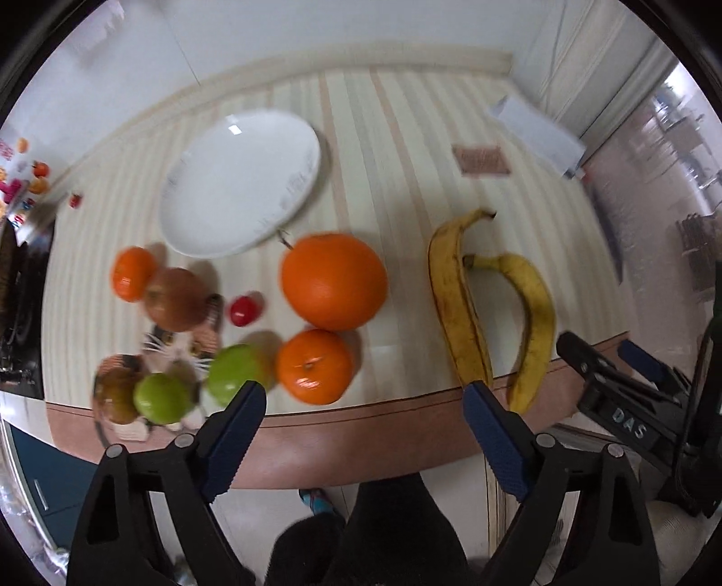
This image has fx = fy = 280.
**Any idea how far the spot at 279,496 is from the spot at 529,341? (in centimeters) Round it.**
About 106 cm

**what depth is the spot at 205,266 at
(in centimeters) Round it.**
About 27 cm

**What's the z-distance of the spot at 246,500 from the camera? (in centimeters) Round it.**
About 84 cm

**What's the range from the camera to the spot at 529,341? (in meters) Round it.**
About 0.24 m

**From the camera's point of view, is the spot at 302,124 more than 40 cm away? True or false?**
False

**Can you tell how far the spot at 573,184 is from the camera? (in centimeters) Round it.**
About 29 cm

